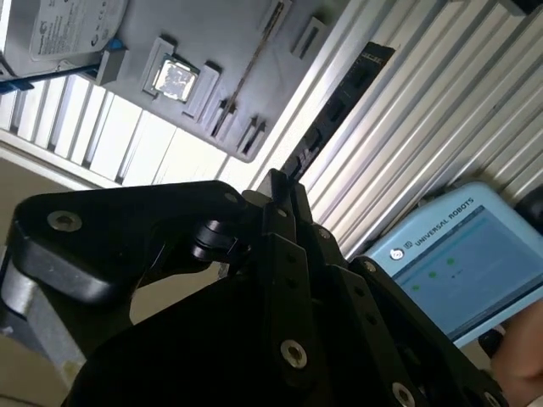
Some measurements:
- Along the viewing direction, how far away is the ram located at (252, 67)?
[A] 32.3 cm
[B] 47.6 cm
- A
- Along the viewing direction, how far away is the spot at pixel (299, 31)?
[A] 14.6 cm
[B] 65.0 cm
[C] 30.8 cm
[D] 6.9 cm
- C
- Along the viewing direction, how far away is the spot at pixel (478, 392)?
[A] 14.3 cm
[B] 7.7 cm
- B
- Along the viewing direction, how far away is the spot at pixel (132, 111)?
[A] 18.7 cm
[B] 35.3 cm
[C] 125.8 cm
[D] 66.7 cm
- B
